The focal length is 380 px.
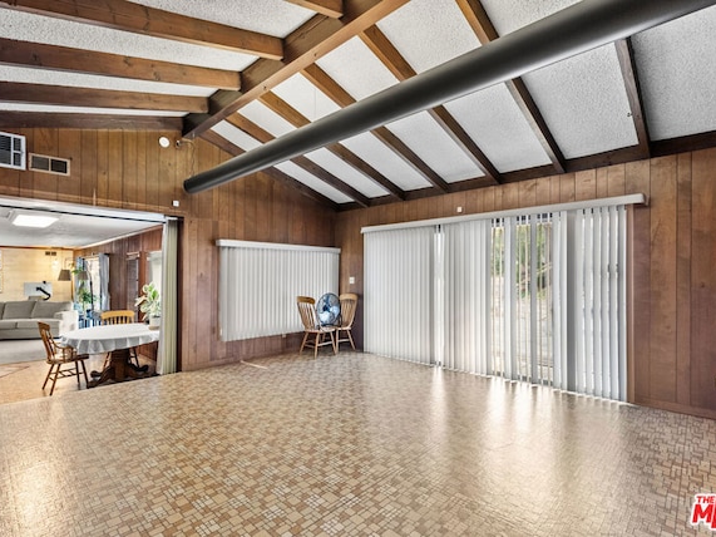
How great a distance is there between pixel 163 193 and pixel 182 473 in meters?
3.52

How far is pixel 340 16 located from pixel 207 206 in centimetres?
345

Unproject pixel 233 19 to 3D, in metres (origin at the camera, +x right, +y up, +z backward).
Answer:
(-0.91, 1.81, -2.75)

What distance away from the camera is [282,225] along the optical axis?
20.2 ft

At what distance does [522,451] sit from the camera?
2.81 meters

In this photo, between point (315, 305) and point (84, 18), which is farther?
point (315, 305)

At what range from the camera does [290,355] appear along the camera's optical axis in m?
5.98

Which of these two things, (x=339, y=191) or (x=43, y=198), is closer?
(x=43, y=198)

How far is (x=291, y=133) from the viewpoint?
3336mm

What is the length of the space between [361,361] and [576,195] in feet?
11.4

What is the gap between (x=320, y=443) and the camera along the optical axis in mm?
2890

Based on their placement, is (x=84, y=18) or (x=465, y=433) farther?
(x=465, y=433)

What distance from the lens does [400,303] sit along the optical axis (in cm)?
583

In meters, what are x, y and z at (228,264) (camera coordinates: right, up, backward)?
(-1.84, 0.06, -5.38)

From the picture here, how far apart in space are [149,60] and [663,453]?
4994mm

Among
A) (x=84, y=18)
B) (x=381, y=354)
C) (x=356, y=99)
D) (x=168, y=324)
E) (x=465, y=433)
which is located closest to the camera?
(x=84, y=18)

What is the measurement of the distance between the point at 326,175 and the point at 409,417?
12.1ft

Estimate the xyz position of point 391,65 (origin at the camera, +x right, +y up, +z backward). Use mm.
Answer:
(270, 1630, -3074)

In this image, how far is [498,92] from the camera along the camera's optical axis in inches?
134

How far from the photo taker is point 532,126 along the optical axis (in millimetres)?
3590

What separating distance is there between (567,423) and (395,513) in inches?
80.3

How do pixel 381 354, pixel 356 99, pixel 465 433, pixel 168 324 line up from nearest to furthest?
pixel 465 433, pixel 356 99, pixel 168 324, pixel 381 354

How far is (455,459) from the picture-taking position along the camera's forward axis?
266cm
